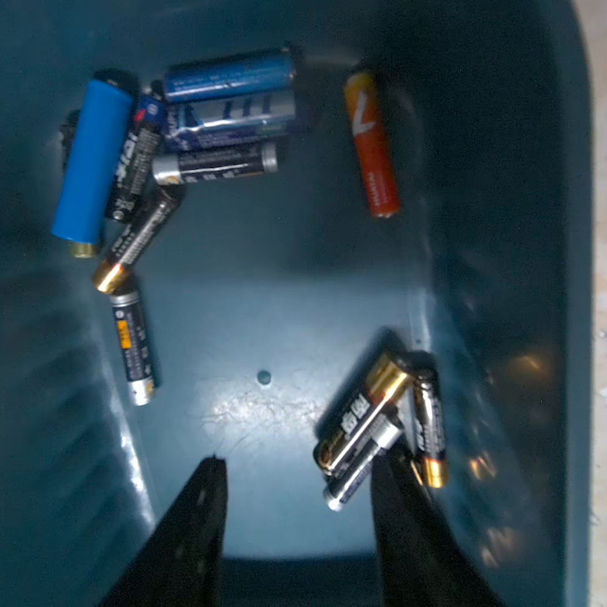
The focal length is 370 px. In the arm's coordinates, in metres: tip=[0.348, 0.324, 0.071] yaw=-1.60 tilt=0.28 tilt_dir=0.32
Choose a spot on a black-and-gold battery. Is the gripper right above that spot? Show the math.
Black-and-gold battery: pixel (388, 380)
Spot straight below the gripper: (306, 377)
Error right in the image ≈ 0.030 m
Error up in the image ≈ 0.003 m
Image right, in the arm's axes = (cos(yaw), sin(yaw)) = (cos(-1.60), sin(-1.60)) = (-0.029, -1.000)
Image up, in the arm's axes = (-sin(yaw), cos(yaw)) = (1.000, -0.029)
Move = error right · image right + error up · image up = 0.030 · (-0.029, -1.000) + 0.003 · (1.000, -0.029) = (0.002, -0.030) m
Target = tip + move = (0.348, 0.324) + (0.002, -0.030) = (0.350, 0.294) m
Length of the move = √(0.002² + (-0.030)²) = 0.030 m
Lined up (within 0.02 m)? 0.030 ≥ 0.02, so no
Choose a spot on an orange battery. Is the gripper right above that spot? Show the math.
Orange battery: pixel (361, 102)
Spot straight below the gripper: (306, 377)
Error right in the image ≈ 0.015 m
Error up in the image ≈ 0.094 m
Image right, in the arm's axes = (cos(yaw), sin(yaw)) = (cos(-1.60), sin(-1.60)) = (-0.029, -1.000)
Image up, in the arm's axes = (-sin(yaw), cos(yaw)) = (1.000, -0.029)
Move = error right · image right + error up · image up = 0.015 · (-0.029, -1.000) + 0.094 · (1.000, -0.029) = (0.094, -0.018) m
Target = tip + move = (0.348, 0.324) + (0.094, -0.018) = (0.442, 0.306) m
Length of the move = √(0.094² + (-0.018)²) = 0.096 m
Lined up (within 0.02 m)? 0.096 ≥ 0.02, so no
